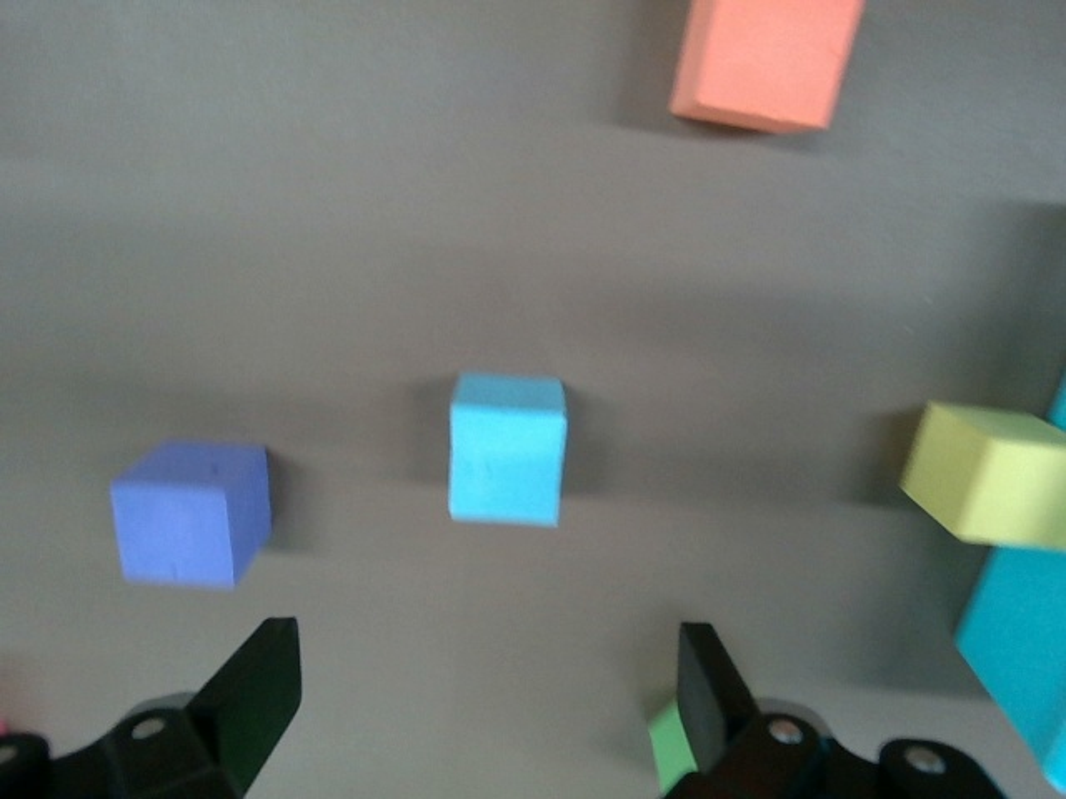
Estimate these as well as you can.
Judging by the image, how wide do you think the sky-blue block @ 508,416 is? I need it in cm.
Roughly 5.8 cm.

Determine the length of the sky-blue block @ 508,416. I need it in cm.
Roughly 8.2 cm.

Work out how far the orange block @ 763,62 is from the camera's viewpoint. I need it in cm.
Roughly 27.4 cm.

